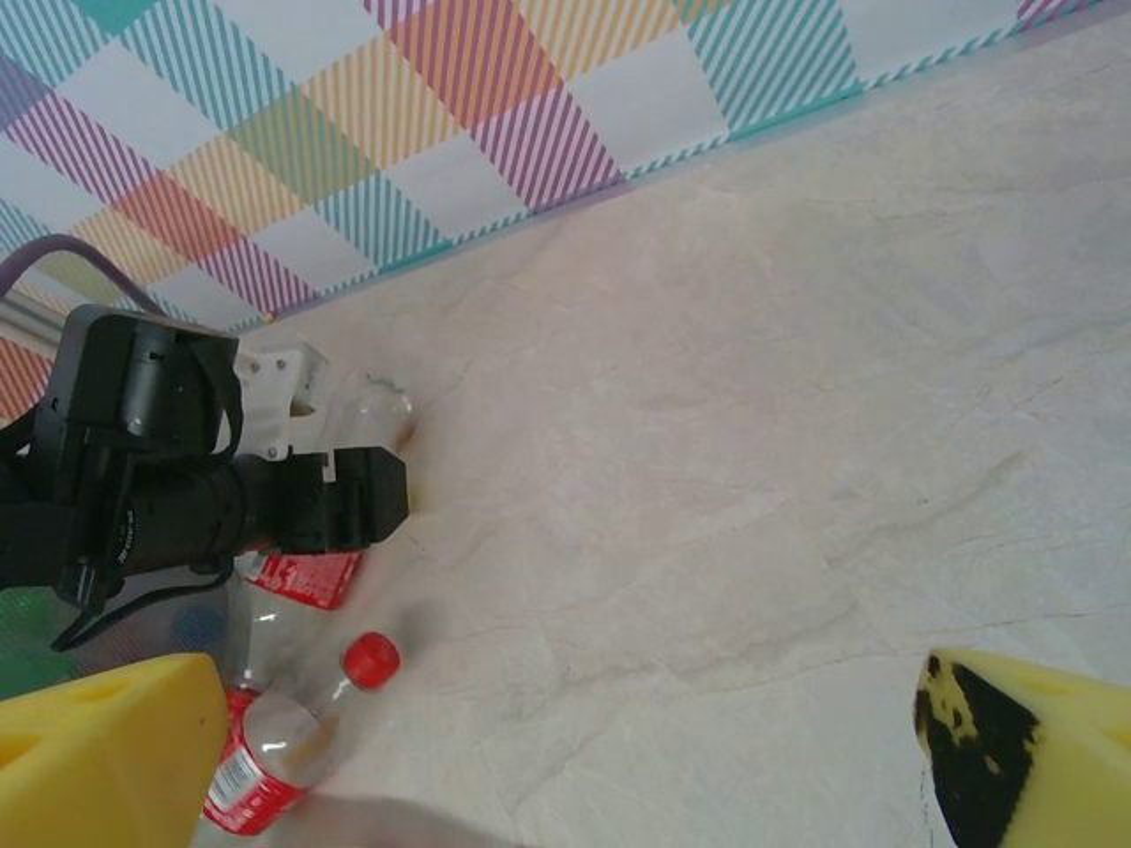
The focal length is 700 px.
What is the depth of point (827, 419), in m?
0.354
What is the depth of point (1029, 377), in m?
0.312
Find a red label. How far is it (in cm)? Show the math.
Position in the image: (315, 578)
Opposite edges: (253, 584), (349, 580)
Span in pixels = sqrt((349 - 253)^2 + (584 - 580)^2) = 96 px
Real span: about 6.0 cm
Depth = focal length * real span / span in pixels = 700 * 6.0 / 96 = 43.8 cm
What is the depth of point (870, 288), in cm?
37.2
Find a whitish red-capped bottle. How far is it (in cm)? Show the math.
Position in the image: (285, 746)
Opposite edges: (264, 694), (334, 764)
Span in pixels = sqrt((334 - 264)^2 + (764 - 694)^2) = 99 px
Real span: about 6.2 cm
Depth = focal length * real span / span in pixels = 700 * 6.2 / 99 = 43.8 cm
